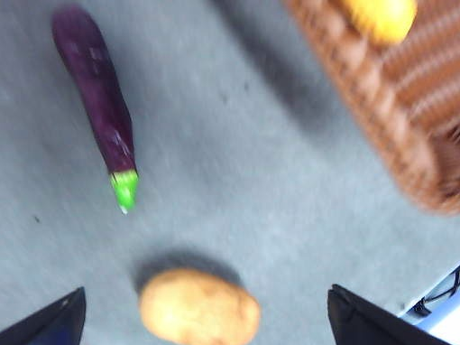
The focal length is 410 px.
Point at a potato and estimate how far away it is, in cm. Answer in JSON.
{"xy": [189, 307], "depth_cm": 29.0}
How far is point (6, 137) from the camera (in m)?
0.337
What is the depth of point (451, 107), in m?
0.286
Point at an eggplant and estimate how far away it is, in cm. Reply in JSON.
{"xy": [78, 36], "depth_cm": 31.8}
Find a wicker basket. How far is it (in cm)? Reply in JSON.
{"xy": [416, 94], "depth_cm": 28.9}
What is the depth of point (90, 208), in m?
0.341
